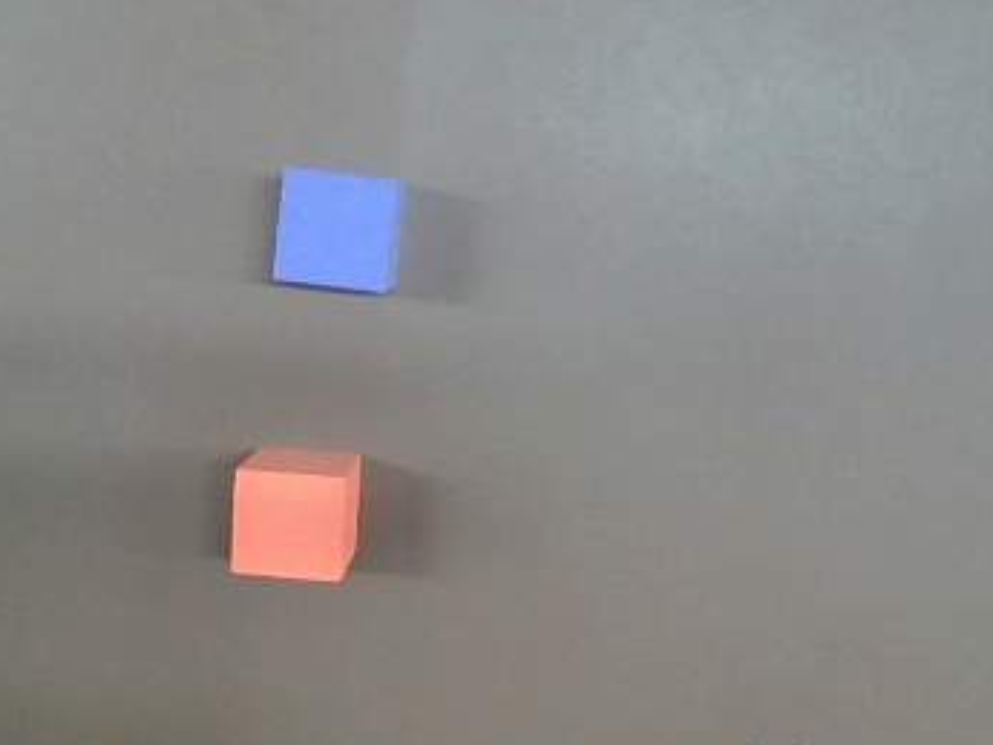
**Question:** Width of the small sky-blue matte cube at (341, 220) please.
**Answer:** 6.4 cm wide.

